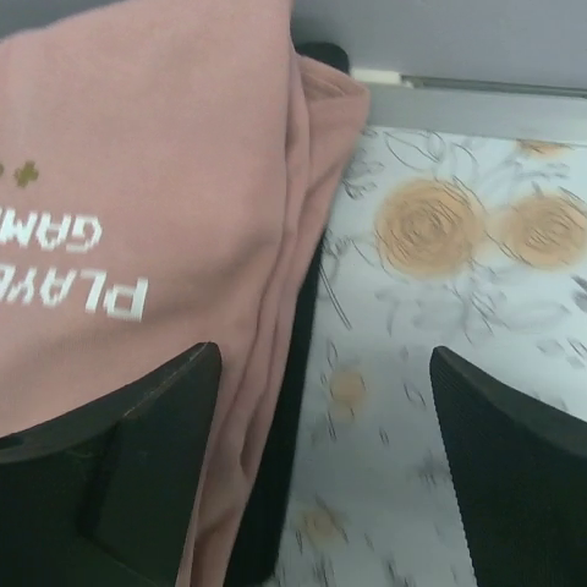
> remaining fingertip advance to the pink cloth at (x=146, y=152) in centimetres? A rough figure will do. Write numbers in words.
Six centimetres.
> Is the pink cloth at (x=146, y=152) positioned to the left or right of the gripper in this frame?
Left.
